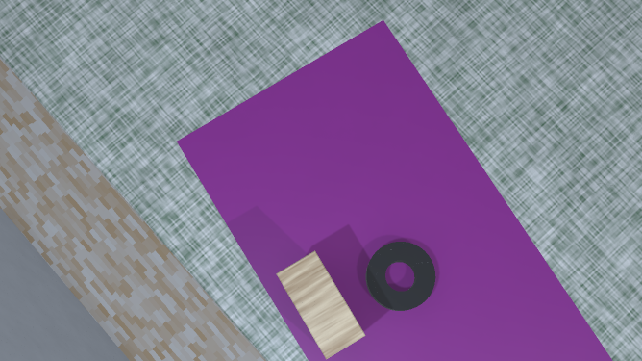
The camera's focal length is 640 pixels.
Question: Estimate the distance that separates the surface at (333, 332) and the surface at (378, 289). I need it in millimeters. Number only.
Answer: 119

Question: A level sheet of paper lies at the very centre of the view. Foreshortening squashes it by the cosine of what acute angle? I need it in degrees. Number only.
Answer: 13

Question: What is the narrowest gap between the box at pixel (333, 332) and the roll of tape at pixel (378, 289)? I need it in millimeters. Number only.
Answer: 31

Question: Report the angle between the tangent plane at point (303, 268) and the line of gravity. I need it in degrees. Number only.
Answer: 90

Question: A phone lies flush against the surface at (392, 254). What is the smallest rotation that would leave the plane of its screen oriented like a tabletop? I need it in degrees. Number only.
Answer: 0

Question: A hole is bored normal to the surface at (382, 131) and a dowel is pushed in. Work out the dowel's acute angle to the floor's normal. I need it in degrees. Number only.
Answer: 0

